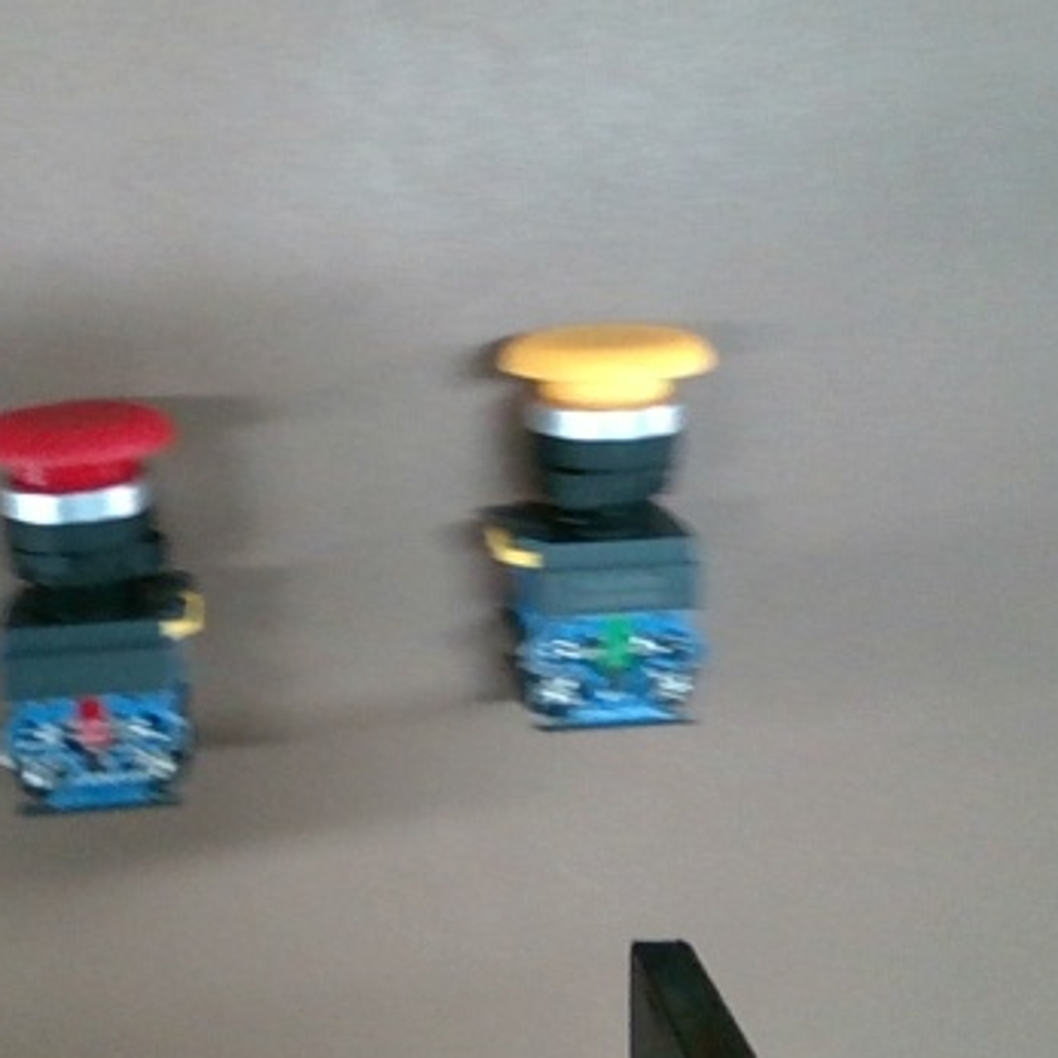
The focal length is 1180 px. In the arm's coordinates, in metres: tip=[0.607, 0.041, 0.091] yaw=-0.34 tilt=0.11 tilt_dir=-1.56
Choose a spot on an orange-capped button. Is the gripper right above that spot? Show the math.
Orange-capped button: at (599, 535)
Spot straight below the gripper: (289, 709)
Gap right in the picture ≈ 0.061 m
Gap up in the picture ≈ 0.043 m
Picture right, in the arm's axes = (cos(yaw), sin(yaw)) = (cos(-0.34), sin(-0.34)) = (0.943, -0.333)
Picture up, in the arm's axes = (-sin(yaw), cos(yaw)) = (0.333, 0.943)
Move = gap right × picture right + gap up × picture up = 0.061 × (0.943, -0.333) + 0.043 × (0.333, 0.943) = (0.072, 0.020) m
New position = tip + move = (0.607, 0.041) + (0.072, 0.020) = (0.679, 0.061) m
Length of the move = √(0.072² + 0.020²) = 0.075 m
Lined up (within 0.02 m)? 0.075 ≥ 0.02, so no
